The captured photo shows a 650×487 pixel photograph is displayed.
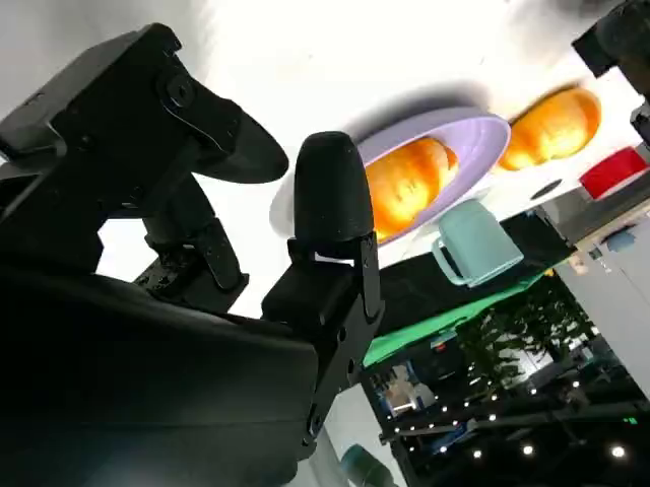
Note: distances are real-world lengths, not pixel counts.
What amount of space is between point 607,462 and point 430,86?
4.396 meters

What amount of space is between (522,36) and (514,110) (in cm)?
9.8

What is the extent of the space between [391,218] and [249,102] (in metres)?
0.129

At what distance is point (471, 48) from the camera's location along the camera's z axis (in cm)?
23.5

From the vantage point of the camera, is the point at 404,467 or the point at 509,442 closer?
the point at 404,467

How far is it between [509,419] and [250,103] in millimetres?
4693

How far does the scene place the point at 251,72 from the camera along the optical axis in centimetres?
17.7

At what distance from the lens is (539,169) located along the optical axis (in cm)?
54.5

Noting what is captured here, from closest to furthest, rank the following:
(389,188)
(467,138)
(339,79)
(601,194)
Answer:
(339,79) < (389,188) < (467,138) < (601,194)

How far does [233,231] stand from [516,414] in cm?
462.4

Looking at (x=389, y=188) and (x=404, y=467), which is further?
(x=404, y=467)

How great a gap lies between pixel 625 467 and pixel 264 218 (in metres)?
4.361

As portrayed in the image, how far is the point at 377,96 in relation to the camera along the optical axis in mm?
235

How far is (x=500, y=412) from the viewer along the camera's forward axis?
4143mm

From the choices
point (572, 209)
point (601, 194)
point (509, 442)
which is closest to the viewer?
point (601, 194)

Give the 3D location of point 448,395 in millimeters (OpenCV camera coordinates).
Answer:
(1265, 1527, 4079)

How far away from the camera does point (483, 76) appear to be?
0.268 m

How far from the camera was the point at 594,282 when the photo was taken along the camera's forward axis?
7.681 ft

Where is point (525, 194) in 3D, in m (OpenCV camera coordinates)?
(0.320, -0.085, 0.634)

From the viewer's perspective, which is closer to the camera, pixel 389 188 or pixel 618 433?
pixel 389 188

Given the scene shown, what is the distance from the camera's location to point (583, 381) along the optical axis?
3.665m

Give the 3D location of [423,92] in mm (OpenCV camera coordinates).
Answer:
(62, -98, 252)

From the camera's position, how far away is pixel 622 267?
7.166 ft
